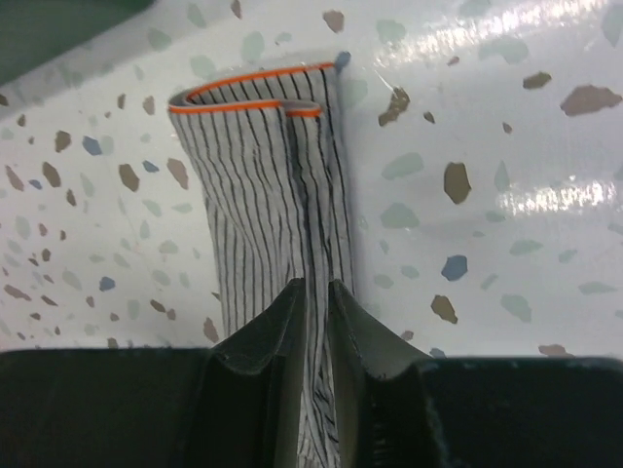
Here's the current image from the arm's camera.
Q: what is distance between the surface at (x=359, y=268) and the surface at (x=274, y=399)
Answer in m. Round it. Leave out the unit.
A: 0.16
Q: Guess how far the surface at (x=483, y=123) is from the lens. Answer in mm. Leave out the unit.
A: 173
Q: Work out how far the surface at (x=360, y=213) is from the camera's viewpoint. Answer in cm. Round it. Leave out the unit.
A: 21
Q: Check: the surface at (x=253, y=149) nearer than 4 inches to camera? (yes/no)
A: No.
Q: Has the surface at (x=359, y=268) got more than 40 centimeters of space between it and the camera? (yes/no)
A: No.
